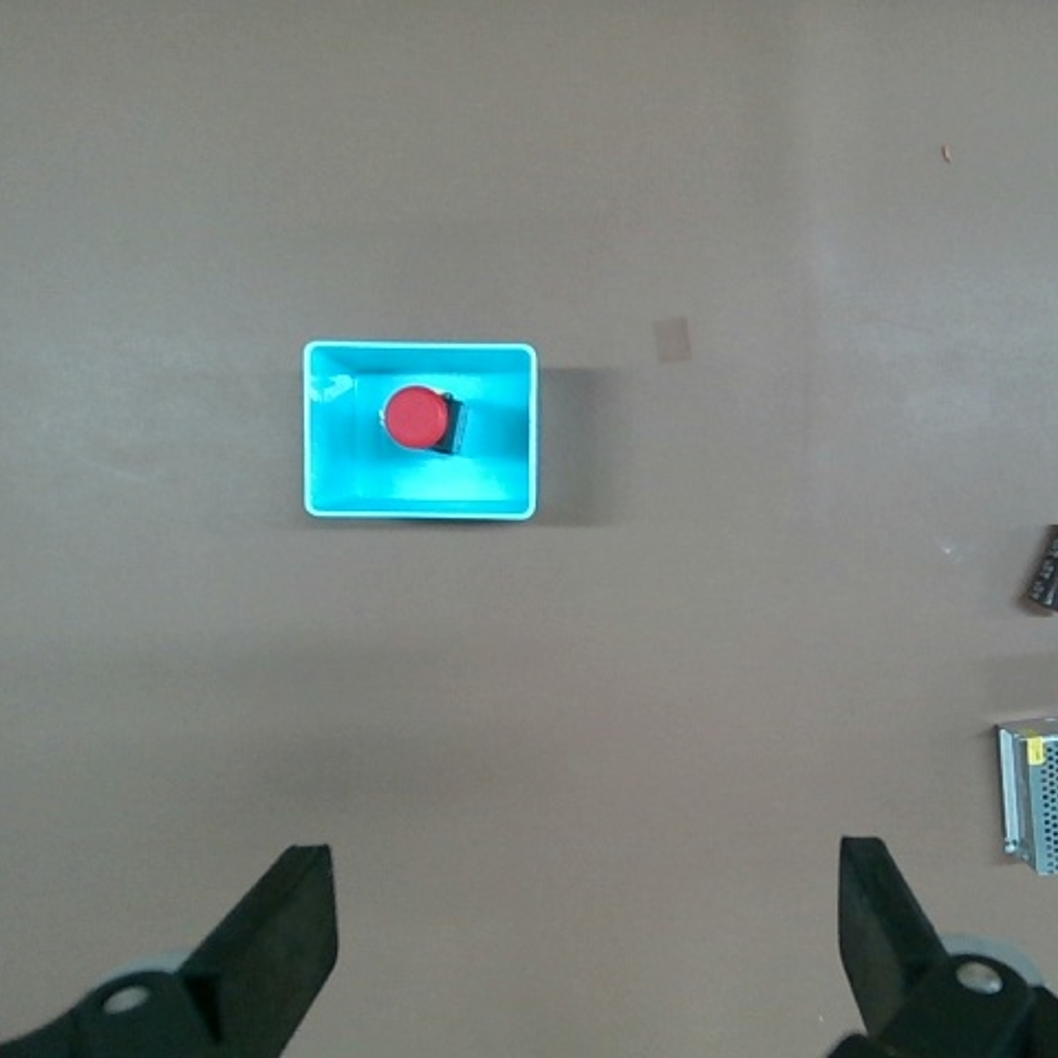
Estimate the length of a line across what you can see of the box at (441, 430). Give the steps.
Actual span: about 15.1 cm
Edges: (305, 430), (536, 430)
Apparent span = 536 - 305 = 231 px
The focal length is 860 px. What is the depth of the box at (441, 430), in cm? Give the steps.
Depth = focal length * actual span / apparent span = 860 * 15.1 / 231 = 56.2 cm
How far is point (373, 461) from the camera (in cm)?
59.8
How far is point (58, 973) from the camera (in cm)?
61.7
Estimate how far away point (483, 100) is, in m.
0.582
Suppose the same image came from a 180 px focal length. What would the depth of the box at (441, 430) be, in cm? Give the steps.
Depth = focal length * actual span / apparent span = 180 * 15.1 / 231 = 11.8 cm
